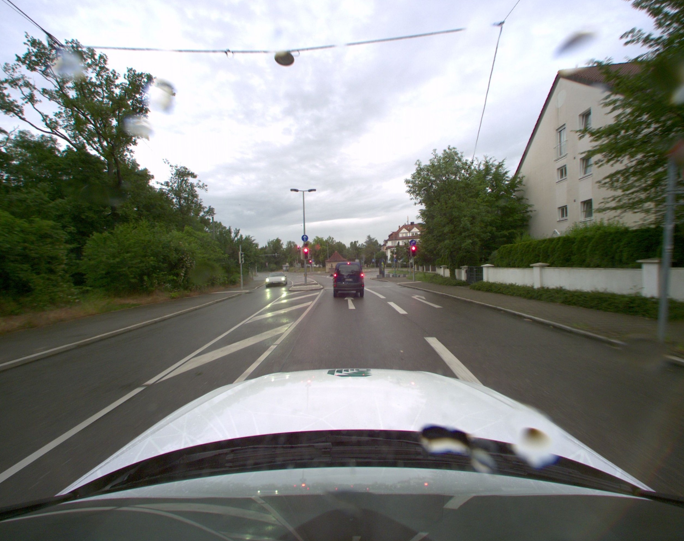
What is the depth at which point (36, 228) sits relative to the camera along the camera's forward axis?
10554mm

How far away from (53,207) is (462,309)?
17.9m

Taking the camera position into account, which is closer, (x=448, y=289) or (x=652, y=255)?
(x=652, y=255)

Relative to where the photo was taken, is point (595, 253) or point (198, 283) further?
point (198, 283)

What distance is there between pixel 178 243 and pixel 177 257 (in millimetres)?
1623

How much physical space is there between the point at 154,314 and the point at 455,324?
432 inches

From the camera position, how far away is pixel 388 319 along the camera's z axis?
308 inches

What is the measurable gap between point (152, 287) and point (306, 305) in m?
11.4

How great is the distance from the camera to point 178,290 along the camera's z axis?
59.5 ft

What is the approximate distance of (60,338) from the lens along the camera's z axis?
7.02 meters

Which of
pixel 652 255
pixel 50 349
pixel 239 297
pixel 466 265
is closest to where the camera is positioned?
pixel 50 349

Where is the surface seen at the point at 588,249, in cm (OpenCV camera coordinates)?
(879, -73, 932)

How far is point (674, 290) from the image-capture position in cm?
678

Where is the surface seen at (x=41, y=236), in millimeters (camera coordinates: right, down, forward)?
(-13146, -1460, 11806)

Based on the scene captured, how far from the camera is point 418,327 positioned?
6.60 meters

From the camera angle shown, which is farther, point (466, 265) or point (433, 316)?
point (466, 265)

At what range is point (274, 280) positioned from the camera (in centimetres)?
2570

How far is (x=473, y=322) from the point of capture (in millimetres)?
7128

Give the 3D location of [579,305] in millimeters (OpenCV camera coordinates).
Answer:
(7562, 1117, 8347)

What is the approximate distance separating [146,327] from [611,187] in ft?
51.5

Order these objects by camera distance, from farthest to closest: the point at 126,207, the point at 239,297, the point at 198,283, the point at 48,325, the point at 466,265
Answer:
the point at 126,207 → the point at 198,283 → the point at 466,265 → the point at 239,297 → the point at 48,325

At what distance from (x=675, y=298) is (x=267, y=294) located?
57.1 feet

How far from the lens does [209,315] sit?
33.3 feet
